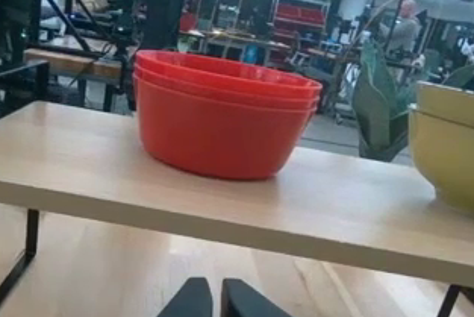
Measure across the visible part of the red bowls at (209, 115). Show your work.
Physical size ≈ 10.3 cm
Opposite edges: (137, 101), (300, 134)
Apparent size = sqrt((300 - 137)^2 + (134 - 101)^2) = 166 px
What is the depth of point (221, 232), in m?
0.25
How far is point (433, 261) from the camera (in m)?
0.24
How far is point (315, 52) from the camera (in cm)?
288.6
